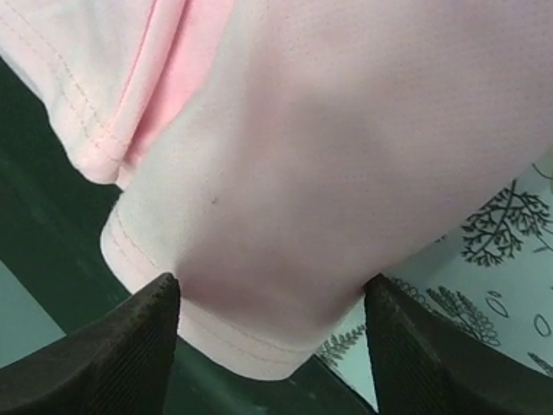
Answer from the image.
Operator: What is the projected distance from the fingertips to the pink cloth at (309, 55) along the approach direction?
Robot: 0.7 in.
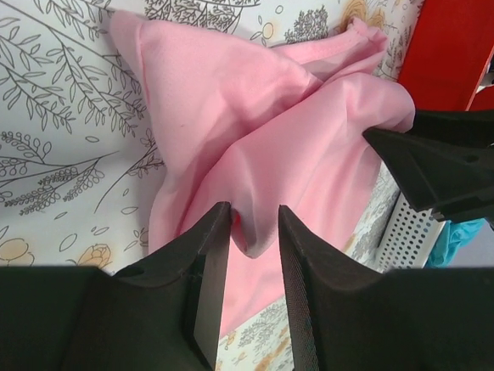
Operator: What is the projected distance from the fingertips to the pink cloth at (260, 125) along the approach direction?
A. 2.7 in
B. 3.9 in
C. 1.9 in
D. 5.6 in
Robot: A
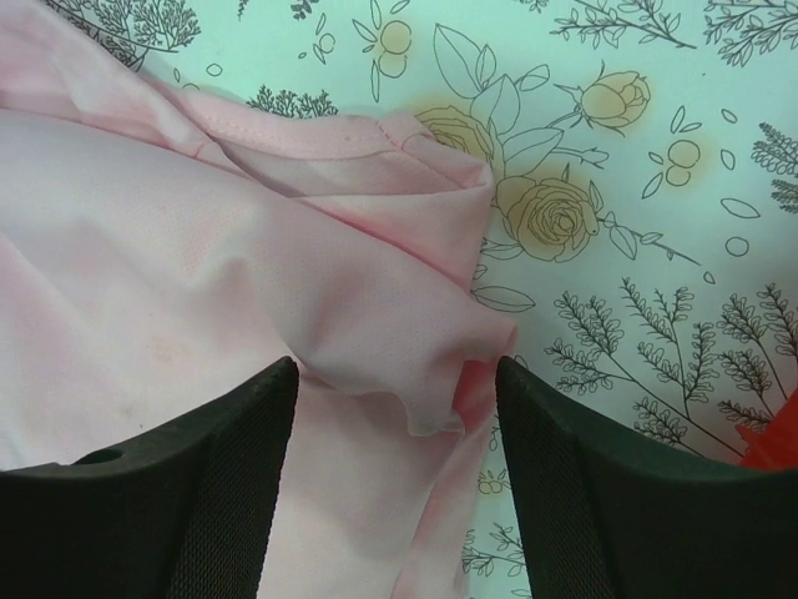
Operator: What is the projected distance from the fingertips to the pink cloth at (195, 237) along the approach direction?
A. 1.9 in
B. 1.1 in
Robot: B
